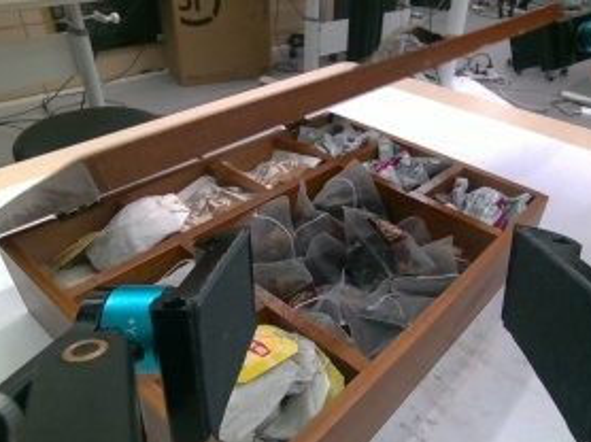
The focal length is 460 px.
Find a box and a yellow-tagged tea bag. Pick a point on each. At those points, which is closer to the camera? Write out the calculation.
Box: pixel (215, 32), depth ≈ 243.8 cm
Yellow-tagged tea bag: pixel (273, 345), depth ≈ 18.9 cm
Compare the depths: 18.9 < 243.8
Closer: yellow-tagged tea bag
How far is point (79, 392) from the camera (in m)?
0.06
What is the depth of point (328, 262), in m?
0.27
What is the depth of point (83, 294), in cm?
20.6
